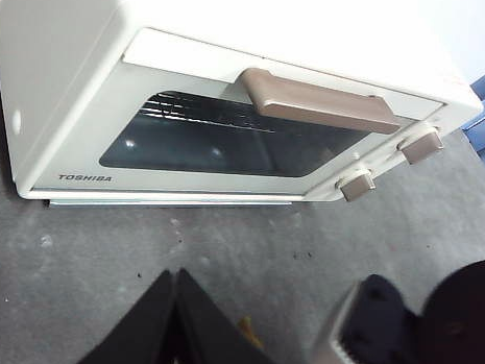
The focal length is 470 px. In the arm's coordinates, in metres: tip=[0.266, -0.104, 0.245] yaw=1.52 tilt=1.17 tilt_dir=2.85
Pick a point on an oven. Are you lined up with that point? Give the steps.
Oven: at (75, 95)
Where the gripper would land if lowered vertically: below the image
Gap right in the image ≈ -0.023 m
Gap up in the image ≈ 0.142 m
Image right, in the arm's axes = (cos(yaw), sin(yaw)) = (cos(1.52), sin(1.52)) = (0.051, 0.999)
Image up, in the arm's axes = (-sin(yaw), cos(yaw)) = (-0.999, 0.051)
Move = gap right × image right + gap up × image up = -0.023 × (0.051, 0.999) + 0.142 × (-0.999, 0.051) = (-0.143, -0.016) m
Target = tip + move = (0.266, -0.104) + (-0.143, -0.016) = (0.123, -0.120) m
Length of the move = √((-0.143)² + (-0.016)²) = 0.144 m
Lined up (within 0.02 m)? 0.144 ≥ 0.02, so no
